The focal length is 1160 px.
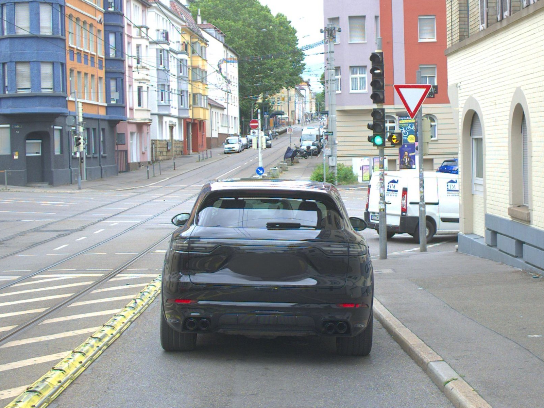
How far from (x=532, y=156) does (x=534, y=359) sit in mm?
10321

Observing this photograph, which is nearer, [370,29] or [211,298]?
[211,298]

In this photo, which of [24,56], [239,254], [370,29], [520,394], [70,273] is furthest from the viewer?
[370,29]

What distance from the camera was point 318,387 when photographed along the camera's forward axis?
9.44 meters

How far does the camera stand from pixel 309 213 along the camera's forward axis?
1006cm

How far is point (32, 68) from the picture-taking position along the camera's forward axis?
65.9 metres

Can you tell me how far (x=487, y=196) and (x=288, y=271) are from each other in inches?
603

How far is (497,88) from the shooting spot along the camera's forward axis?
22046mm

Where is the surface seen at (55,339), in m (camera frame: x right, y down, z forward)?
(-2.21, 1.38, 11.93)

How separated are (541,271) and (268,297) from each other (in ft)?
31.9

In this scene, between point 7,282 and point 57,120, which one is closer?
point 7,282

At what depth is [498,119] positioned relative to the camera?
22.2 metres

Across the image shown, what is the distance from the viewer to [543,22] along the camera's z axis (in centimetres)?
1818

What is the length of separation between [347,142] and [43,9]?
76.3 feet

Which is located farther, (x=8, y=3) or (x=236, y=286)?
(x=8, y=3)

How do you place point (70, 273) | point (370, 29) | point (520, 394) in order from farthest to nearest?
point (370, 29)
point (70, 273)
point (520, 394)

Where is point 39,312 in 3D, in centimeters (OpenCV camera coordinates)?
(-291, 136, 1463)

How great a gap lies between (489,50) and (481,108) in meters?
1.60

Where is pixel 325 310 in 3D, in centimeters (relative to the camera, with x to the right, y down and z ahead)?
(46, 89, 988)

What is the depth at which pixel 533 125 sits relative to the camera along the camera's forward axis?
1989cm

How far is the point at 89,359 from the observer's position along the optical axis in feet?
33.5

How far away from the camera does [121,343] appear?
11.6 metres

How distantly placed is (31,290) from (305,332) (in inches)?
348
